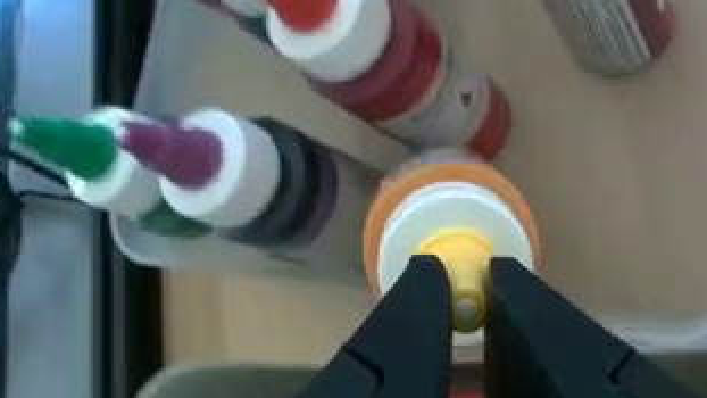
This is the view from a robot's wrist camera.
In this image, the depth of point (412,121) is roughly 0.194 meters.
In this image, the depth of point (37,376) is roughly 1.567 meters.
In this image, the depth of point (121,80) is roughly 0.319 meters.
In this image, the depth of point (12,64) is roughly 1.899 meters.
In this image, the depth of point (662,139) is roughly 0.218 meters.
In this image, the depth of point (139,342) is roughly 0.288 meters.
